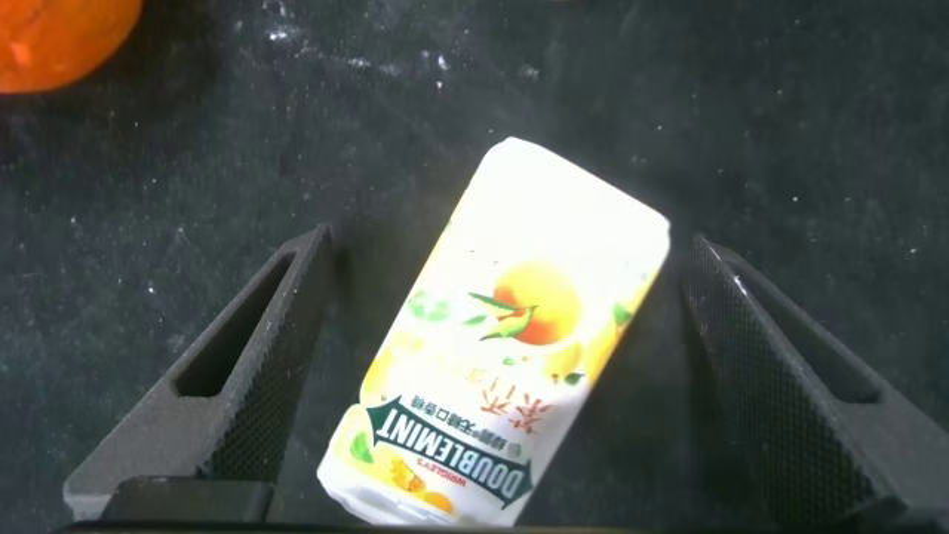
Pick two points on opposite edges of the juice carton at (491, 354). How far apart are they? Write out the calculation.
True size ~ 4.0 cm
Endpoints: (403, 305), (582, 405)
Size in the image = sqrt((582 - 403)**2 + (405 - 305)**2) = 205 px
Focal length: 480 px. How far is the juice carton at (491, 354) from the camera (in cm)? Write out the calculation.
Distance = focal length * true size / size in the image = 480 * 4.0 / 205 = 9.4 cm
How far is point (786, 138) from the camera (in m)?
0.128
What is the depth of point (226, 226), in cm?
12.9
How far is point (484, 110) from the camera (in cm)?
12.7
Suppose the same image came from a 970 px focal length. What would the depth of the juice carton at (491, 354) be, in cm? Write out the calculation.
Distance = focal length * true size / size in the image = 970 * 4.0 / 205 = 18.9 cm
